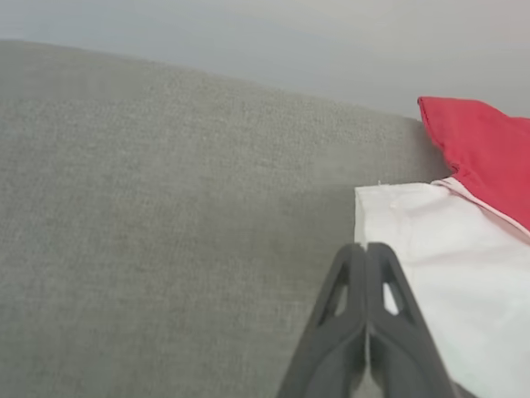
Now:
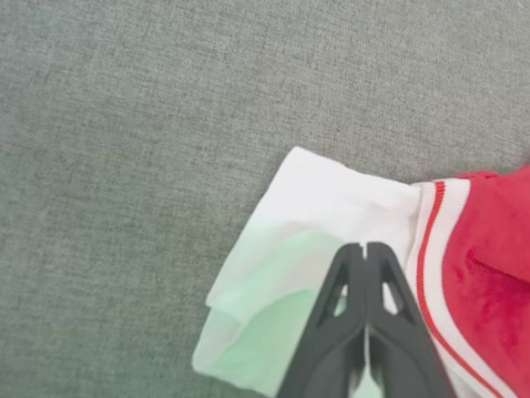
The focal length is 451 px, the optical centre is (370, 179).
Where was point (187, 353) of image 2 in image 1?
out of view
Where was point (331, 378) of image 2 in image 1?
on the gripper
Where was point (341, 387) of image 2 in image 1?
on the gripper
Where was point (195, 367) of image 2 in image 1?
out of view
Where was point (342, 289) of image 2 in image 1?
on the gripper
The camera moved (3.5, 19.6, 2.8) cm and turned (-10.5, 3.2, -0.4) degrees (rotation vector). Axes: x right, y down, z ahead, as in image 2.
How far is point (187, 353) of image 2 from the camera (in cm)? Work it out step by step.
Match in image 1: out of view, so can't triangulate
Depth ~ 13.3 cm
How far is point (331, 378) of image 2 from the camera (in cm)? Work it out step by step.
Match in image 1: it moves with the camera, so can't triangulate
Depth ~ 6.7 cm
